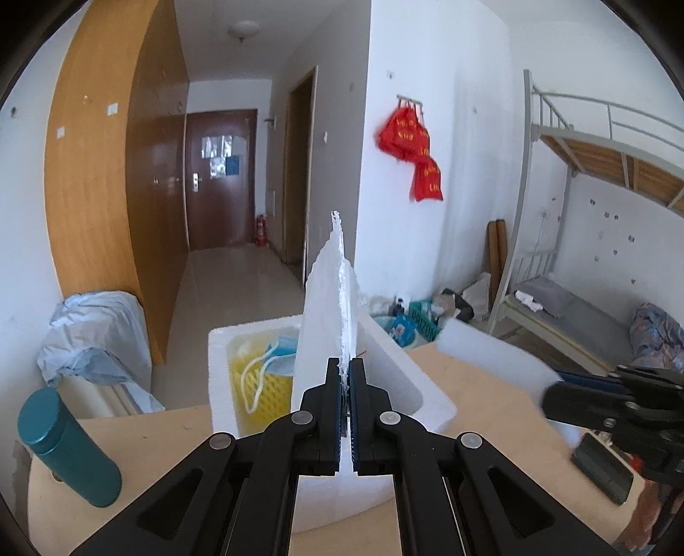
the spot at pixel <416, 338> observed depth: 5.3 feet.
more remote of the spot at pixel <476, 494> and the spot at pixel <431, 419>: The spot at pixel <431, 419>.
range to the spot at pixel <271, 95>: 9.2 feet.
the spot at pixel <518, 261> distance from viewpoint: 4.6 feet.
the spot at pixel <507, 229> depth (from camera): 7.0 feet.
